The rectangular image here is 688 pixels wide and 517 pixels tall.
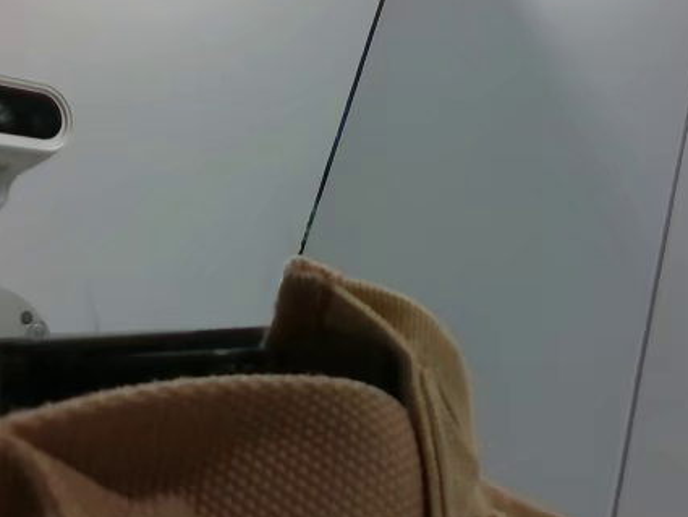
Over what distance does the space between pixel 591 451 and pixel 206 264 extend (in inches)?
15.74

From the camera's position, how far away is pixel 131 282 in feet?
2.713

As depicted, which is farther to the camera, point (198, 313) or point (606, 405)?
point (198, 313)

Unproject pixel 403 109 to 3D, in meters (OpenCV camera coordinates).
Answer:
(0.057, -0.142, 0.929)

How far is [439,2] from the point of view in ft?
3.158

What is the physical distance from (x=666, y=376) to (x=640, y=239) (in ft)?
0.336

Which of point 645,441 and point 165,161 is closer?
point 645,441

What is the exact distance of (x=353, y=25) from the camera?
40.49 inches

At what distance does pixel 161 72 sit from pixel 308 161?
0.581 ft

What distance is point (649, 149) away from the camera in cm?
68.4

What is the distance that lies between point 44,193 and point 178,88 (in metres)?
0.163

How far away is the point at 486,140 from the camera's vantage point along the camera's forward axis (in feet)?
2.682

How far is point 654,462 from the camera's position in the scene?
581mm

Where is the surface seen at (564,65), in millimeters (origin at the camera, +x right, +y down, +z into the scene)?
(176, -154, 787)

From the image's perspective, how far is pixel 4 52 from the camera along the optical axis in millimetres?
768

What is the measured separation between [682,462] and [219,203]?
477 mm

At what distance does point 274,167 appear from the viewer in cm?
93.8

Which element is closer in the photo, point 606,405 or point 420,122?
point 606,405

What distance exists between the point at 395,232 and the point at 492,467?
25.8 cm

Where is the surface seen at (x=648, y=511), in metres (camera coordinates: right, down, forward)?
(0.176, 0.146, 0.571)

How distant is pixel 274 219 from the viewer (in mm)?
933
